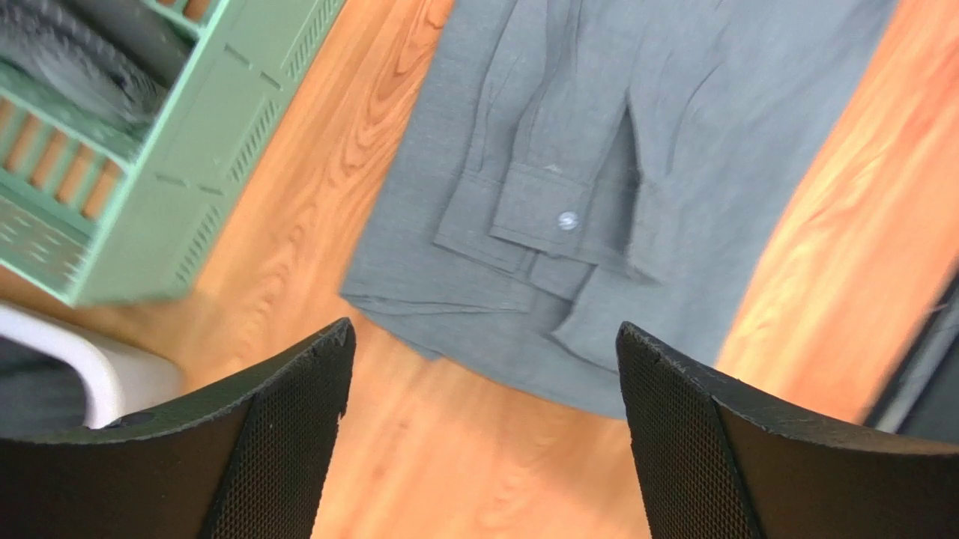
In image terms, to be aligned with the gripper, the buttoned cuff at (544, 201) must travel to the left.
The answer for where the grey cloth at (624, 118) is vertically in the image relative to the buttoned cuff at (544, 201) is up.
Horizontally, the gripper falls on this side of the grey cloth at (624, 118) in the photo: left
